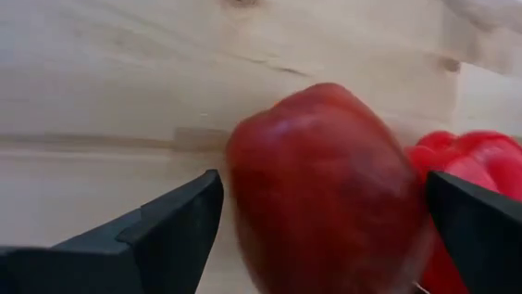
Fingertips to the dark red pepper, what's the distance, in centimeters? 2.4cm
